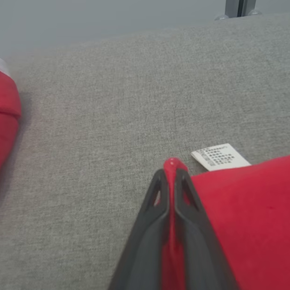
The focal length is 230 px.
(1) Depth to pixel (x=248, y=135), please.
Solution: About 0.141 meters
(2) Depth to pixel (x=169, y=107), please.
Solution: About 0.169 meters
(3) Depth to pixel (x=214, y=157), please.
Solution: About 0.131 meters
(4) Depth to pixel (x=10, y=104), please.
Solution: About 0.175 meters
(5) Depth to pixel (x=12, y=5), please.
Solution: About 0.509 meters
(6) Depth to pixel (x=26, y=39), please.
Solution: About 0.564 meters
